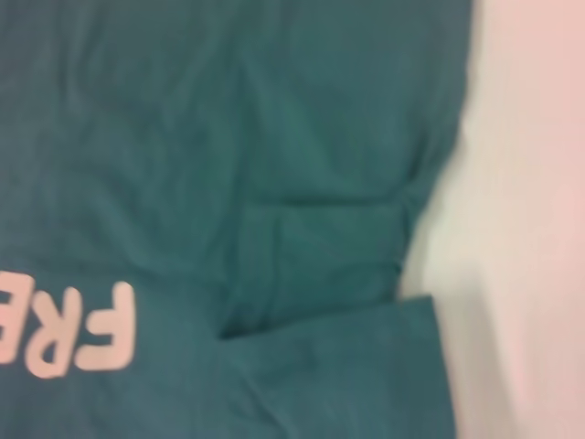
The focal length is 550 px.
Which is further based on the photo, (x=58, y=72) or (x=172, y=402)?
(x=58, y=72)

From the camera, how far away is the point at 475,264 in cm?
26.7

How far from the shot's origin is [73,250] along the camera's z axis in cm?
33.7

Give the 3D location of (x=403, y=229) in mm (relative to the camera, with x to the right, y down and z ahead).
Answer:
(53, 3, 278)

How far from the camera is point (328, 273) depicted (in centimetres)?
28.2

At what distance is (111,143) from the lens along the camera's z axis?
0.35 meters

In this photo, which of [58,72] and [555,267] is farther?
[58,72]

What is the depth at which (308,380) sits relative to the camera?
0.27 m

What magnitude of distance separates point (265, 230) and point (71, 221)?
129 millimetres

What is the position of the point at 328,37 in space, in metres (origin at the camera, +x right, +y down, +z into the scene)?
(0.019, -0.111, 0.336)

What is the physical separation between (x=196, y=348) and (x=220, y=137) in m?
0.12

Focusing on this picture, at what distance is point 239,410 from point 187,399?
3.0 centimetres

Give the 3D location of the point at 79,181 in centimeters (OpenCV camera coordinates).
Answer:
(-13.7, -2.6, 35.2)

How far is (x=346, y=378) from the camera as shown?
0.26 m

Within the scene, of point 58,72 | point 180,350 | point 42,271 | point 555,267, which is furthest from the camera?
point 58,72

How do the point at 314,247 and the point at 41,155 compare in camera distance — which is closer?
the point at 314,247

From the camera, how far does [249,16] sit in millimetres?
361

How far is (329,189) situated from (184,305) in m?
0.10

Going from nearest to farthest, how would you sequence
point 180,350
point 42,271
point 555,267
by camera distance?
point 555,267 → point 180,350 → point 42,271

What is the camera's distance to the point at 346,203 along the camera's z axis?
29.1cm

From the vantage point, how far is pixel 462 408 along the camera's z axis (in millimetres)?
252

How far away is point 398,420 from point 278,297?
82mm

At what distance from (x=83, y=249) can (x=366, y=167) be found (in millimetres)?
176
